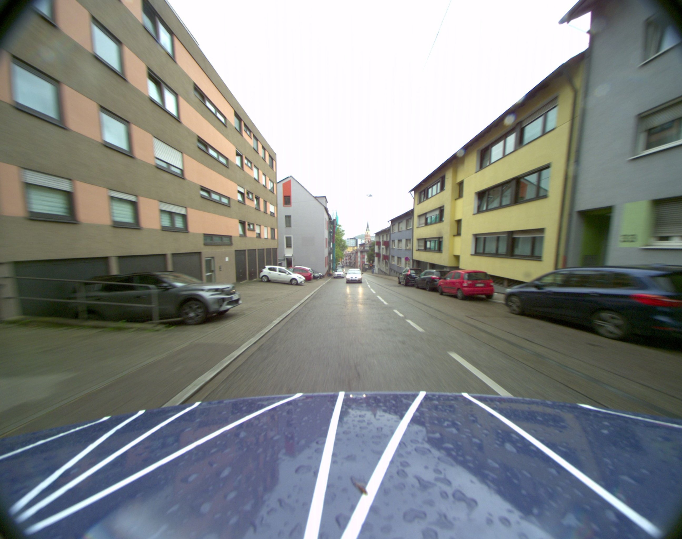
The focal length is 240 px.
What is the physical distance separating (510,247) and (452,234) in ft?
23.5

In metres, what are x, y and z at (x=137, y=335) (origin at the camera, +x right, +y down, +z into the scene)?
(-4.78, 1.47, 5.58)

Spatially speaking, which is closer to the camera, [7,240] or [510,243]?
[7,240]

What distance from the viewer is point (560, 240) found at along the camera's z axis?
31.4 feet

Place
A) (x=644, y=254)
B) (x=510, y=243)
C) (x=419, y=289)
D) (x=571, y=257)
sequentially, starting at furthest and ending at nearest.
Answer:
(x=419, y=289)
(x=510, y=243)
(x=571, y=257)
(x=644, y=254)

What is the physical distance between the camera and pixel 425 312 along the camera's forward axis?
8120mm

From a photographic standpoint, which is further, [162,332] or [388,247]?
[388,247]

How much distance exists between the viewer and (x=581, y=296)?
5.76m

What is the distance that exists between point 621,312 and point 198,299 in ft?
31.8

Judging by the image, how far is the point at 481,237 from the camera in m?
16.4

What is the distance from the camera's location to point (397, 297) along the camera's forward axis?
12.3 meters

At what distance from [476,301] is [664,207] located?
6272 millimetres

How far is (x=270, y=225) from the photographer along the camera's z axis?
26615 millimetres

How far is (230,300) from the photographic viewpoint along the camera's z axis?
7.06 m

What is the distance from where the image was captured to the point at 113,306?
6.29m

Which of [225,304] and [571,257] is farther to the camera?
[571,257]

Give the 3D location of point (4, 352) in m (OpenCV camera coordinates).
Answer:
(-6.33, 1.50, 4.49)

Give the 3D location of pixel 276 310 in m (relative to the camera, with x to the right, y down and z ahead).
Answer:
(-2.59, 1.50, 9.49)

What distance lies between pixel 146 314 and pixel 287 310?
453 cm

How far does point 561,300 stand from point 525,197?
8.52 m

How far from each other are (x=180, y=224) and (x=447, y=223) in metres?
19.2

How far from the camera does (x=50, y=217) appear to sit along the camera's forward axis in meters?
6.75

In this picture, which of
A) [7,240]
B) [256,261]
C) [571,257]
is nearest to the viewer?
[7,240]
